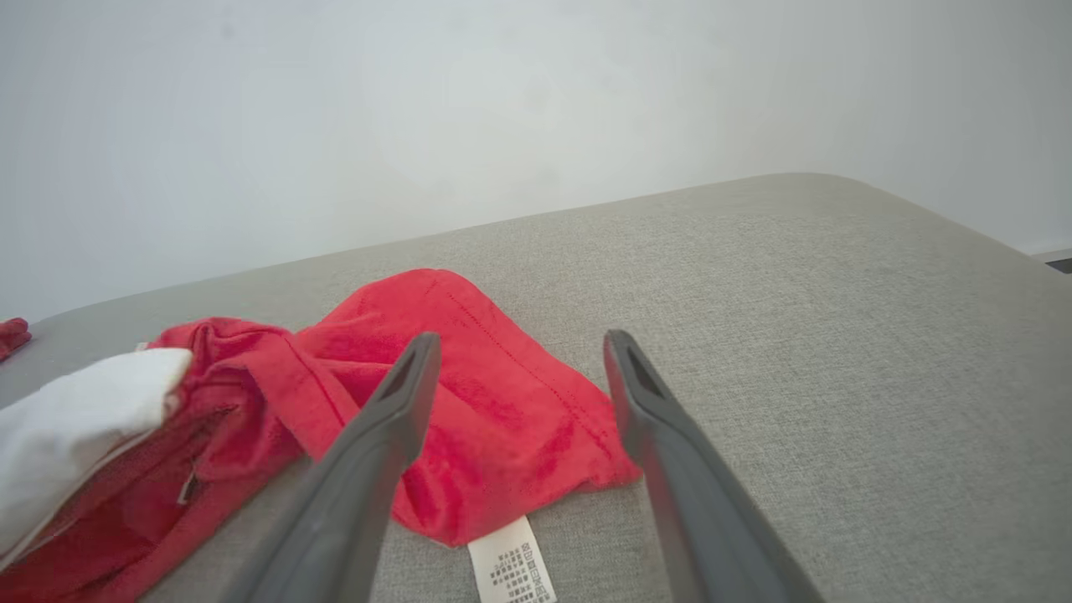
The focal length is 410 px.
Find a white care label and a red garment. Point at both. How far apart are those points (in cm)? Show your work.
White care label: pixel (507, 559), depth ≈ 15.8 cm
Red garment: pixel (523, 446), depth ≈ 17.9 cm
Difference across the image ≈ 3.9 cm
Depth difference = 17.9 - 15.8 = 2.1 cm
Distance = sqrt(difference across the image^2 + depth difference^2) = sqrt(3.9^2 + 2.1^2) = 4.4 cm
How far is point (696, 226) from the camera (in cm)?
35.0
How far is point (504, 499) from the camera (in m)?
0.168
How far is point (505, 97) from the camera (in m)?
0.540
